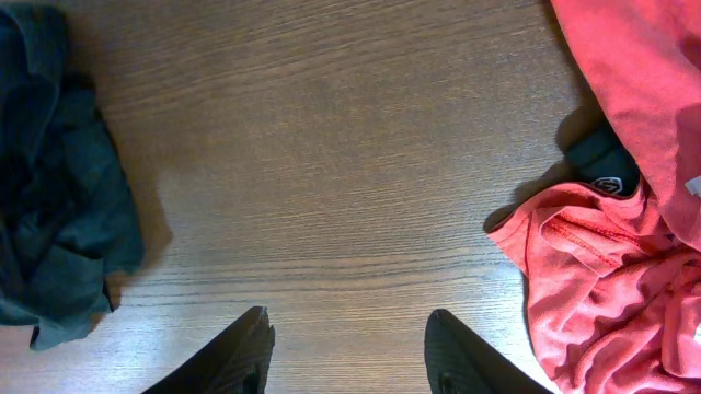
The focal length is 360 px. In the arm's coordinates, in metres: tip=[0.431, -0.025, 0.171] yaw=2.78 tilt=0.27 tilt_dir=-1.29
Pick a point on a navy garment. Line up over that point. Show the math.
Navy garment: pixel (71, 241)
Where the gripper would land: (387, 193)
Offset right in the image ~ -0.264 m
Offset up in the image ~ -0.048 m
Image right, in the arm's axes = (cos(yaw), sin(yaw)) = (cos(2.78), sin(2.78)) = (-0.935, 0.354)
Image up, in the arm's axes = (-sin(yaw), cos(yaw)) = (-0.354, -0.935)
Move = offset right * image right + offset up * image up = -0.264 * (-0.935, 0.354) + (-0.048) * (-0.354, -0.935) = (0.264, -0.049) m
Goal = tip + move = (0.431, -0.025) + (0.264, -0.049) = (0.695, -0.074) m
Distance to move = sqrt(0.264**2 + (-0.049)**2) = 0.269 m
Lined up before moving (within 0.02 m)? 0.269 >= 0.02, so no
